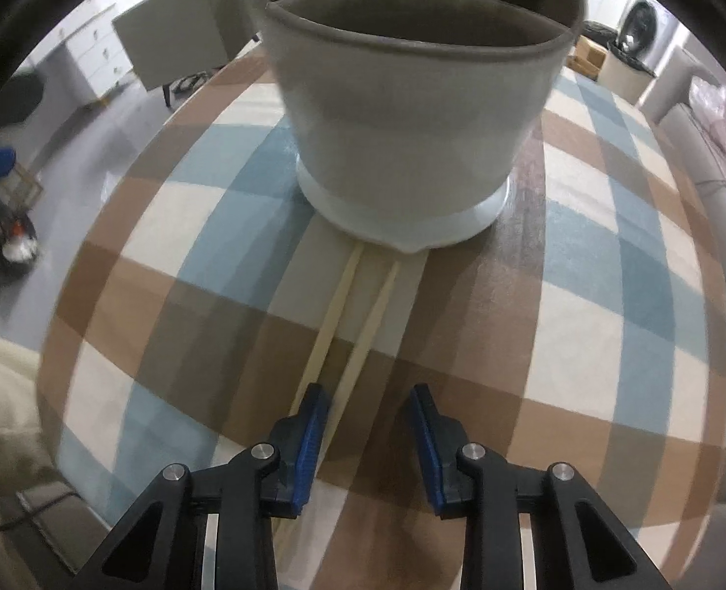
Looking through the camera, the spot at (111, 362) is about 12.5cm away.
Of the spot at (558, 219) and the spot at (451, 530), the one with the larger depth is the spot at (558, 219).
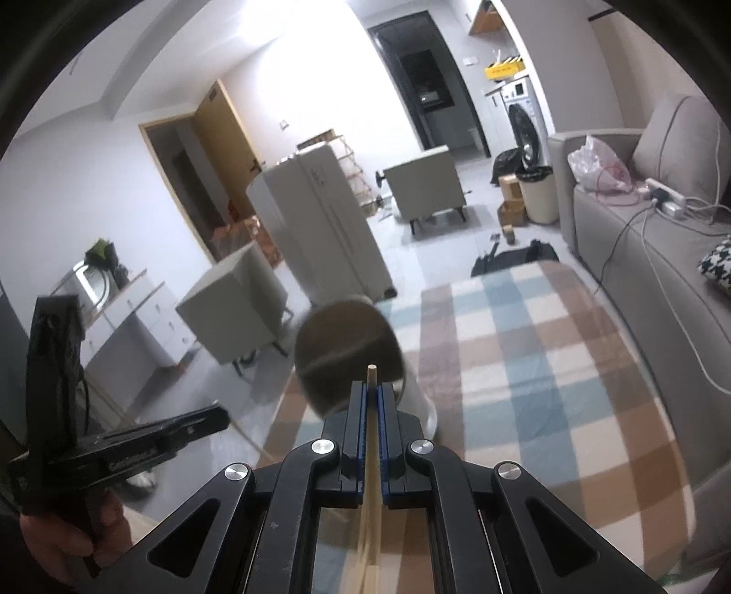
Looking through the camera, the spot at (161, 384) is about 161.7cm away.
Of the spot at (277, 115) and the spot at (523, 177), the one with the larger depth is the spot at (277, 115).
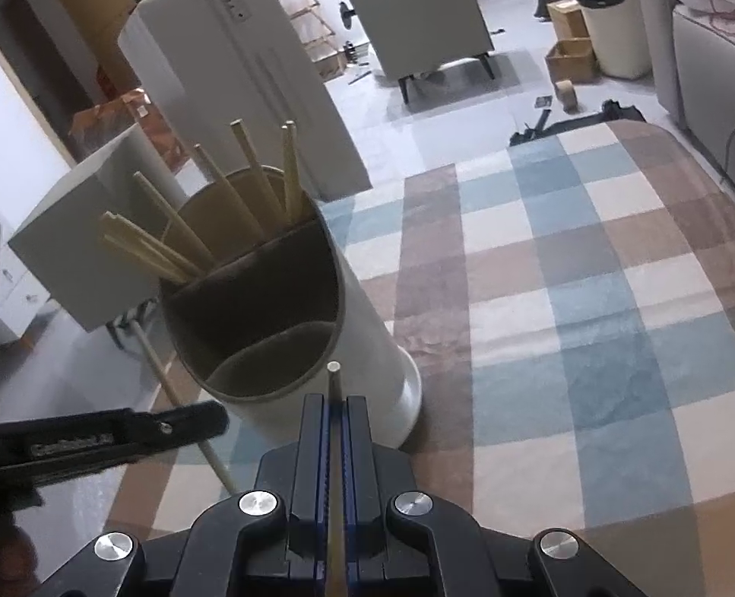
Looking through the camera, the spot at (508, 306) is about 34.9cm away.
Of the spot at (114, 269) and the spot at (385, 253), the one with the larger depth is the spot at (114, 269).
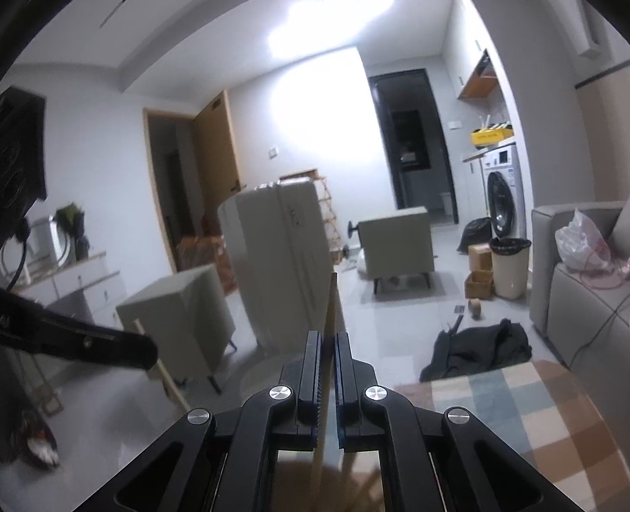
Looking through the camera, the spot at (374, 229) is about 154.7cm away.
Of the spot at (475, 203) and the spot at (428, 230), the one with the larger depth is the spot at (475, 203).
